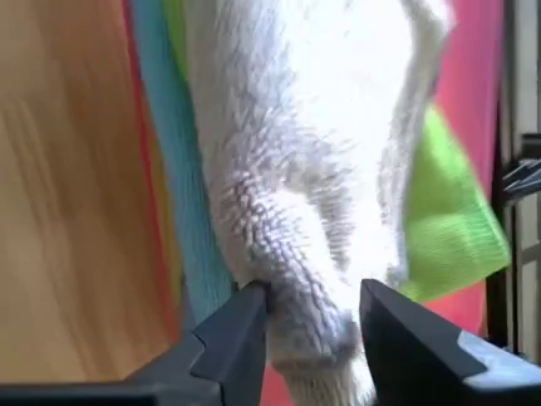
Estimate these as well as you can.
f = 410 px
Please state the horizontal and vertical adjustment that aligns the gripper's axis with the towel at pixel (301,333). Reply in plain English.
Correction is 4 millimetres left and 6 millimetres down.
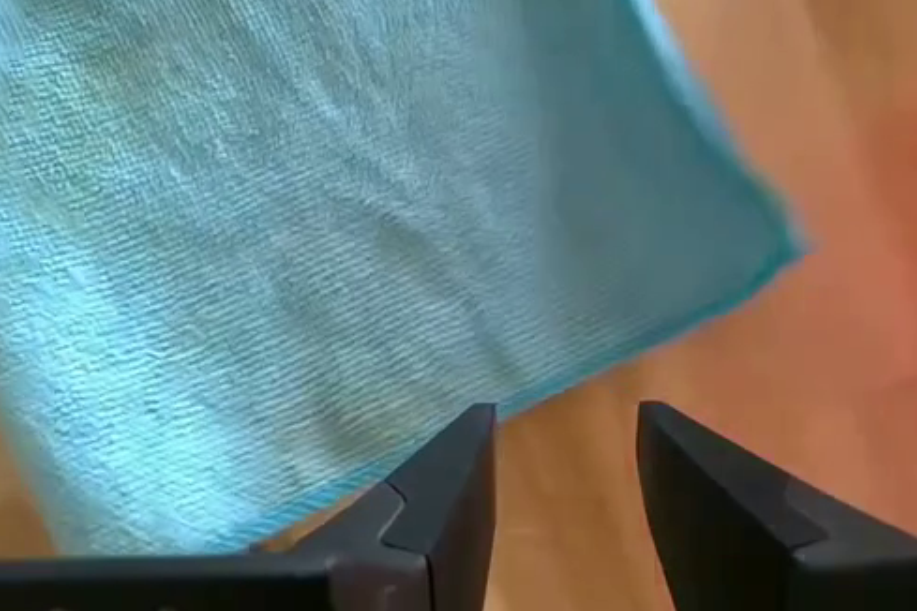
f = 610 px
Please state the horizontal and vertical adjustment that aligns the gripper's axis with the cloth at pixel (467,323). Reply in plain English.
Correction is 22 millimetres left and 1 millimetre up.
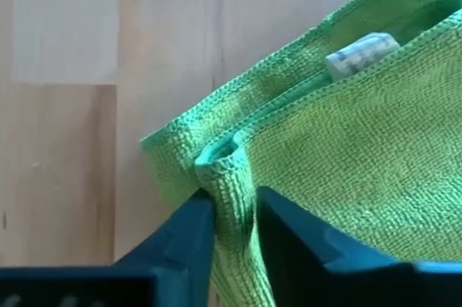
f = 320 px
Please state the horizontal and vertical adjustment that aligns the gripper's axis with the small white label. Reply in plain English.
Correction is 47 millimetres right and 47 millimetres up.
